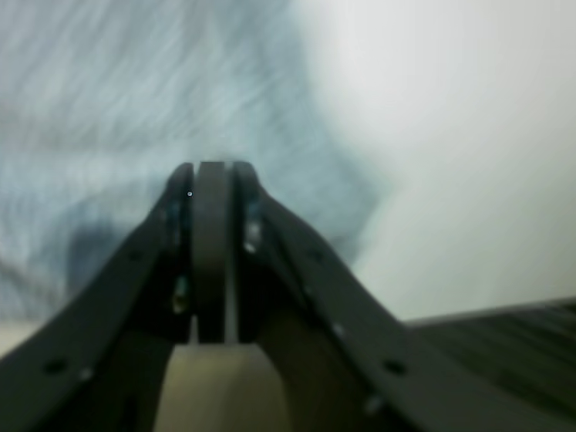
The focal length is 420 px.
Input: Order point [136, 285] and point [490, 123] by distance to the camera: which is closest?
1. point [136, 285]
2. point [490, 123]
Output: 1
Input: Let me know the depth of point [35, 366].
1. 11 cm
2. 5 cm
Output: 2
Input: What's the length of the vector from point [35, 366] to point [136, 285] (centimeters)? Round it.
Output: 2 cm
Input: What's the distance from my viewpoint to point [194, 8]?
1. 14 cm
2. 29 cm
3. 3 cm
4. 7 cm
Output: 1
